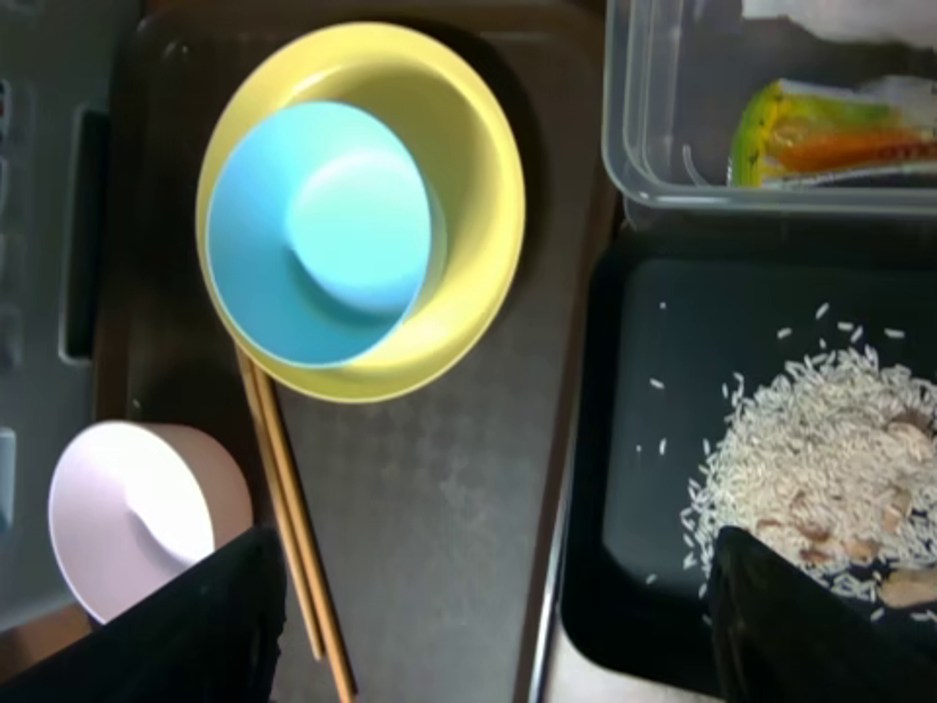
Wrist camera up/down from the gripper axis toward the green-and-orange wrapper located at (928,135):
Up.
the green-and-orange wrapper located at (928,135) along-axis offset from the fingertips:
16.8 cm.
gripper lateral delta to the black tray located at (654,311):
Right 7.4 cm.
lens-to-black tray located at (654,311) distance:
28.8 cm.
